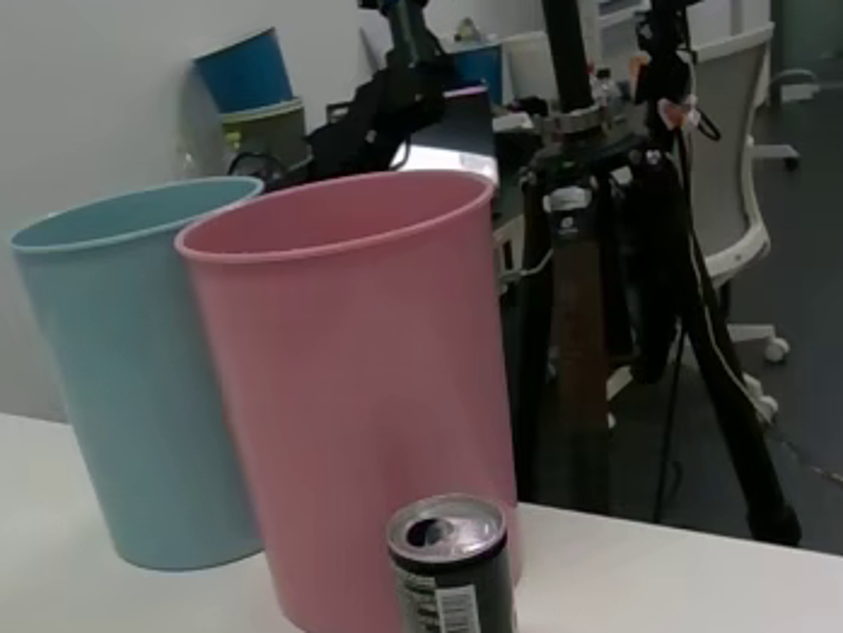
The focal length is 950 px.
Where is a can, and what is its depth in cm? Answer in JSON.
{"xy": [452, 576], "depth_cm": 39.4}
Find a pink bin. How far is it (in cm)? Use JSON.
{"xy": [351, 356], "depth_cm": 43.6}
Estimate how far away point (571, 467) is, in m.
0.903
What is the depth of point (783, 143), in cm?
532.9
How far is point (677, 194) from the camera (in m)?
0.922
